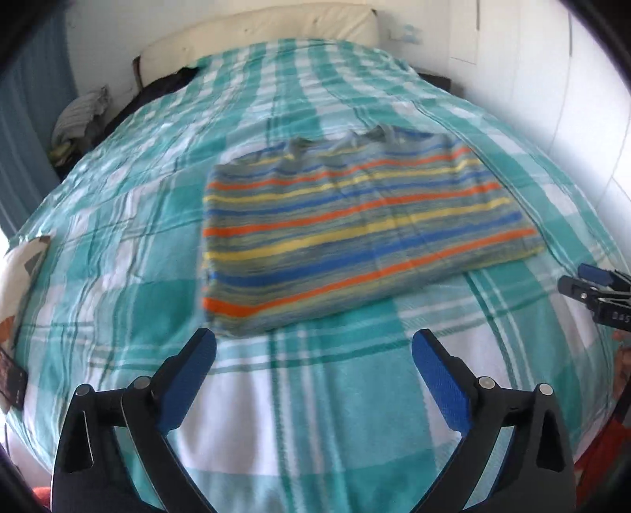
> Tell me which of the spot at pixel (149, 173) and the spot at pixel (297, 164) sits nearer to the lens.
the spot at pixel (297, 164)
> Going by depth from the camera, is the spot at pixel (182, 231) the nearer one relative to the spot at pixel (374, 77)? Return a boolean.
true
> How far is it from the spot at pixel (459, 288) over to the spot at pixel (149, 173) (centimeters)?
55.1 cm
